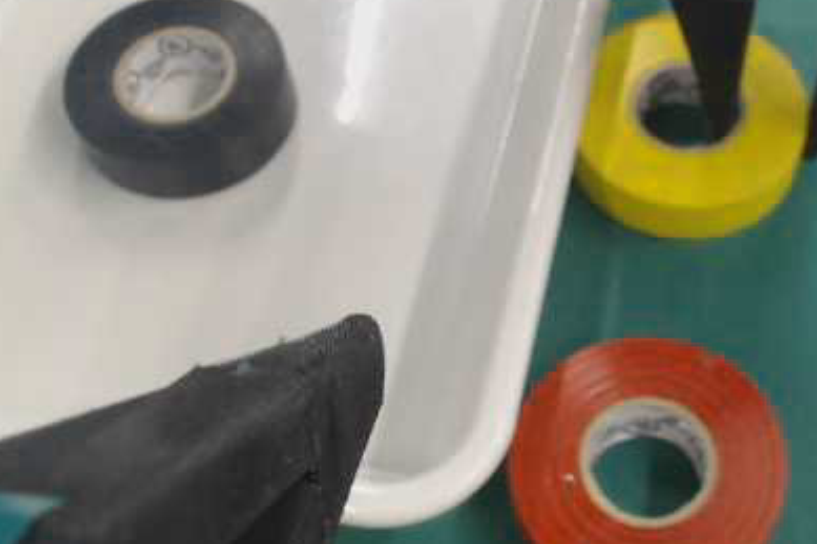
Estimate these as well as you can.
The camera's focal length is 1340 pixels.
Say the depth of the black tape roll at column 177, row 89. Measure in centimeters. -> The depth is 41.9 cm.
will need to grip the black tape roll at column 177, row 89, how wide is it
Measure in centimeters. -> That'd be about 6.3 cm.
